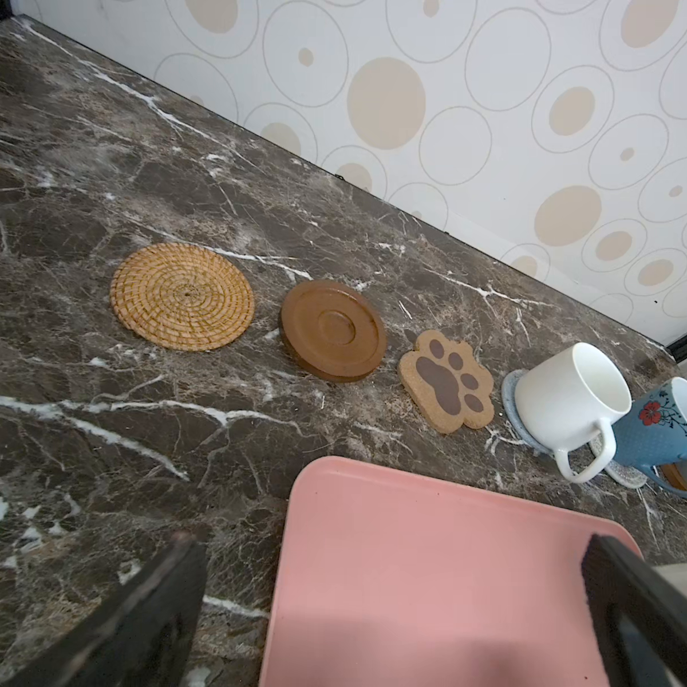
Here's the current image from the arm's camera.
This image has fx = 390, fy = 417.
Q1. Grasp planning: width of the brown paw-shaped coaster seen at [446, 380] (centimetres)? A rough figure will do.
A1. 11 centimetres

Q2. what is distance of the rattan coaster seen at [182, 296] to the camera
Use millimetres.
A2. 320 millimetres

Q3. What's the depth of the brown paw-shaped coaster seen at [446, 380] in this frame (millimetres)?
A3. 417 millimetres

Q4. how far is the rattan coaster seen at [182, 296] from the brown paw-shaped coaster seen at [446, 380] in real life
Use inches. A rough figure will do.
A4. 10 inches

